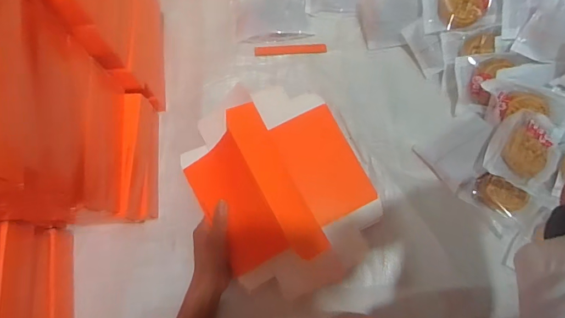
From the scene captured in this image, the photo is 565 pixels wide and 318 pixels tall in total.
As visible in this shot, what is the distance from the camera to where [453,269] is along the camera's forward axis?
1.720ft

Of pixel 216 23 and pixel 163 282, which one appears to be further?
pixel 216 23

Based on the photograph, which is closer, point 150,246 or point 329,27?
point 150,246

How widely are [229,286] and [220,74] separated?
0.329 metres

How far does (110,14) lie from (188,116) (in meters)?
0.208

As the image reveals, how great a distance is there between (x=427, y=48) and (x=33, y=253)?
2.052 feet

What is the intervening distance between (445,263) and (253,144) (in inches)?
12.22

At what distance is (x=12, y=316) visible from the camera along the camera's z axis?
430mm

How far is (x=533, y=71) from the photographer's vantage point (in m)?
0.574

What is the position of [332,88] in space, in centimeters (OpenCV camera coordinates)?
(8.1, -11.4, 62.2)

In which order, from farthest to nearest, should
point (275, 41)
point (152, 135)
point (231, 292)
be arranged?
point (275, 41), point (152, 135), point (231, 292)

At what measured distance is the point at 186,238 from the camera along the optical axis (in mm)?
563

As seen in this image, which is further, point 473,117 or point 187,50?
point 187,50

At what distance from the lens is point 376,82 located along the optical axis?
621 mm

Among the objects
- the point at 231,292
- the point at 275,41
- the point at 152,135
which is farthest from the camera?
the point at 275,41

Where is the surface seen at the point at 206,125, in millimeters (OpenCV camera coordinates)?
(-116, -50, 583)

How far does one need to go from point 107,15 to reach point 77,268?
0.362 m

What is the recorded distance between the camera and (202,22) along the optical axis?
2.177 ft

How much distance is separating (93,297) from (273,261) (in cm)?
26.5

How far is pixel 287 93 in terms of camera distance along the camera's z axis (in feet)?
2.052

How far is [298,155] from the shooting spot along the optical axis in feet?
1.745

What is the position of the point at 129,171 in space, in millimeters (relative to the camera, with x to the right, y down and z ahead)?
(-199, 17, 503)

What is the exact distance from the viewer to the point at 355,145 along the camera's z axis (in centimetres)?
59.6
